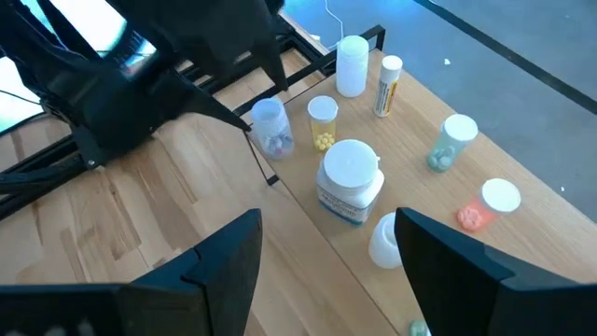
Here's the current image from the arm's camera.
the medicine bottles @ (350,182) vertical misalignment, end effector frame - 1in down.
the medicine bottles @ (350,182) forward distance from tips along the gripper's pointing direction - 4in.
